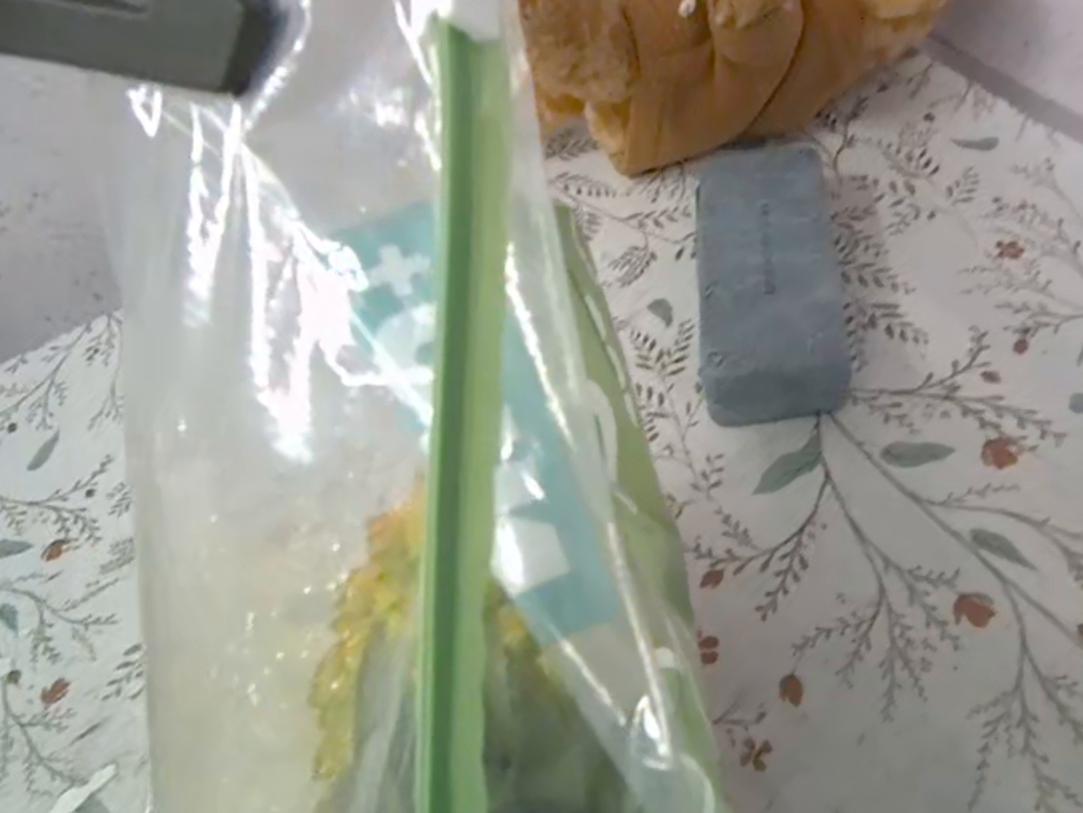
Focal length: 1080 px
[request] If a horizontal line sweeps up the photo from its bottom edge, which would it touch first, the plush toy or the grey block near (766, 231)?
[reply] the grey block
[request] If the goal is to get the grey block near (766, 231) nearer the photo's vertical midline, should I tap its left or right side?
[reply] right
